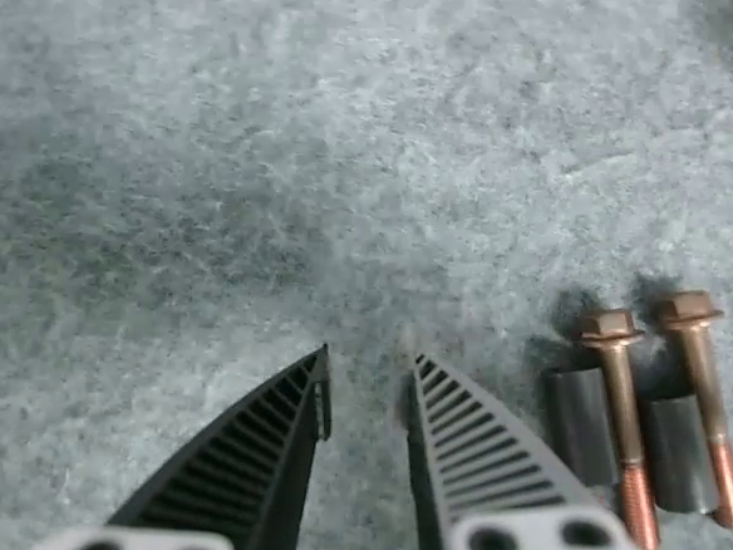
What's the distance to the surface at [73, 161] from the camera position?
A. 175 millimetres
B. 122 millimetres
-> A.
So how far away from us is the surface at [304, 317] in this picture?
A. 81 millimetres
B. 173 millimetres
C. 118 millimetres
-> B.
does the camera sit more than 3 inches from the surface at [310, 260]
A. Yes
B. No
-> A.
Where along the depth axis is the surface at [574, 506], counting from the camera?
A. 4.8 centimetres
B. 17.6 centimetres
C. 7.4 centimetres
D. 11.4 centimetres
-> C.
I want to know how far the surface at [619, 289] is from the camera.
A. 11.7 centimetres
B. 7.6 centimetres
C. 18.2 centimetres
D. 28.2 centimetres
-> C.
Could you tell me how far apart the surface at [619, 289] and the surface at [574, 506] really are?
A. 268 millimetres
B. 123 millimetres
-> B.
